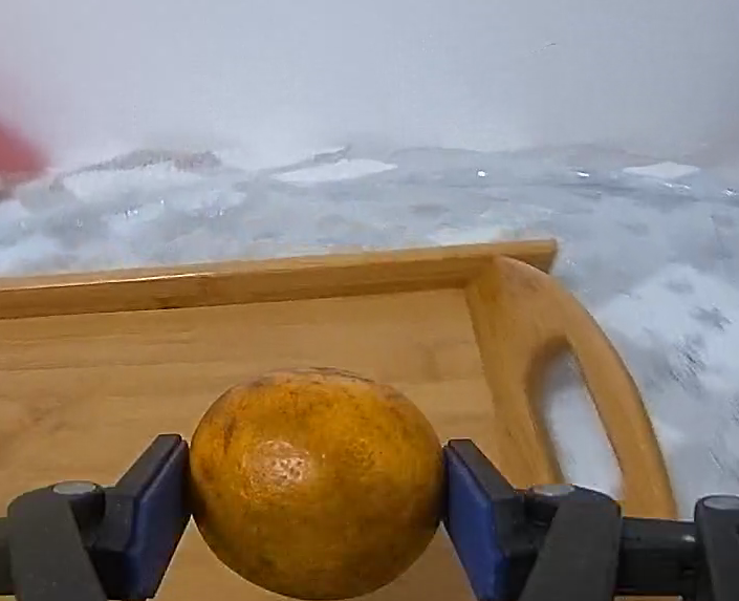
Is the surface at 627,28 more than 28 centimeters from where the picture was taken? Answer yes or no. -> Yes.
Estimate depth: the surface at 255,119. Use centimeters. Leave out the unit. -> 65.5
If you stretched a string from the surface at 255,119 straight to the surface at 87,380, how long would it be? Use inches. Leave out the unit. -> 15.9
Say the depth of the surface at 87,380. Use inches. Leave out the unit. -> 11.8
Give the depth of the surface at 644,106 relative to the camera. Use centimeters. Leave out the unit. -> 64.0
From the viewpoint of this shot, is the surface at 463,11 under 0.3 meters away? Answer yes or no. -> No.
